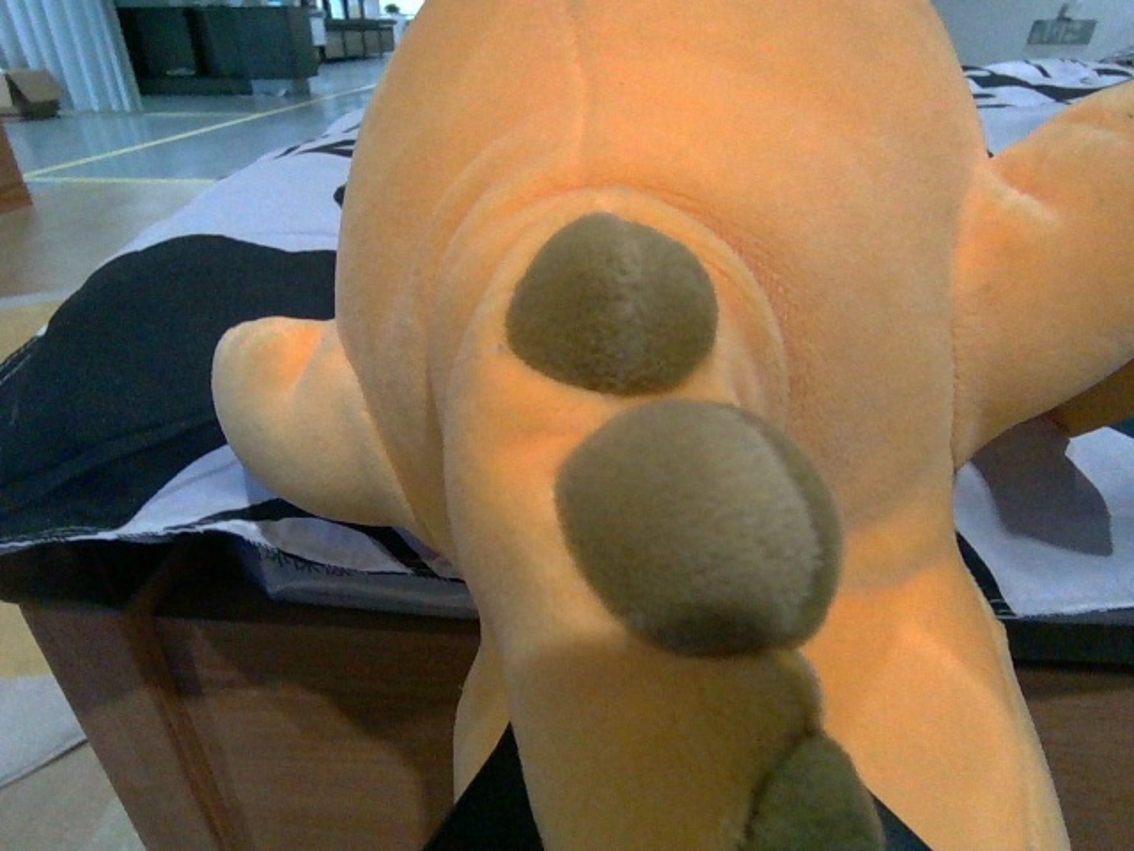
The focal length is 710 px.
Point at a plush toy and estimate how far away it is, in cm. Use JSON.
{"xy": [557, 394], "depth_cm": 6.3}
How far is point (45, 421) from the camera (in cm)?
17.8
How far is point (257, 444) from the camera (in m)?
0.123
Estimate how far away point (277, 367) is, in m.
0.123
